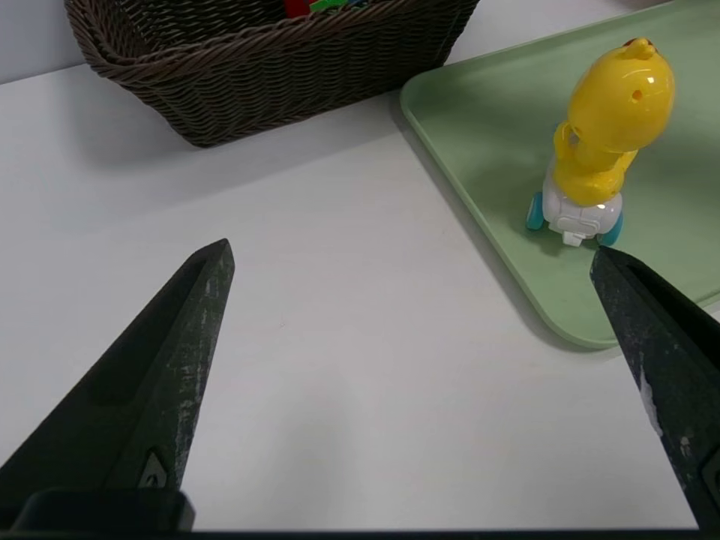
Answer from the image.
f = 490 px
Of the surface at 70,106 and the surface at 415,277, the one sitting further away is the surface at 70,106.
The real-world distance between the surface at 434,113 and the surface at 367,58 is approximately 70 mm.
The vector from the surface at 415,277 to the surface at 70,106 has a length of 343 mm.
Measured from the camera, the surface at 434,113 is 390 mm away.
